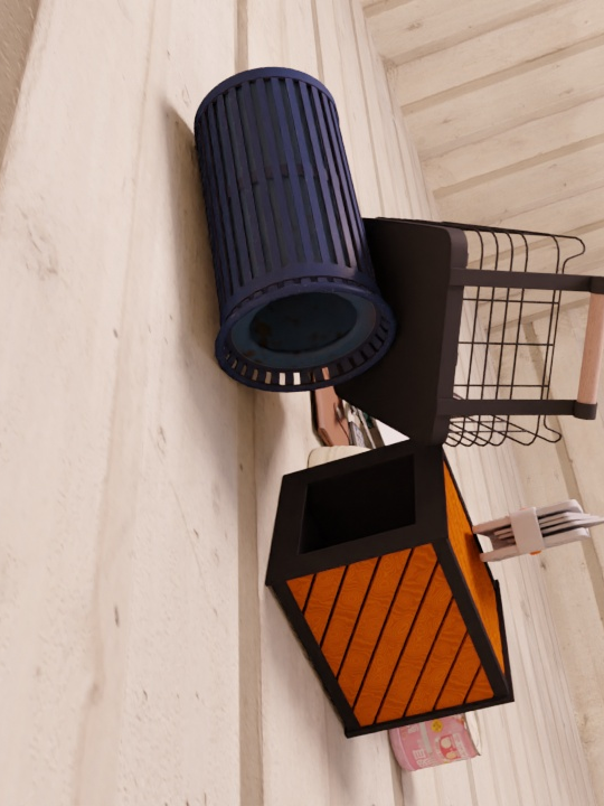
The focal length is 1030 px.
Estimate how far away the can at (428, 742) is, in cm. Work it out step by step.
Opposite edges: (392, 751), (478, 731)
Real size ≈ 8.4 cm
Size in the image = √((478 - 392)² + (751 - 731)²) = 88 px
Depth = focal length × real size / size in the image = 1030 × 8.4 / 88 = 98.3 cm
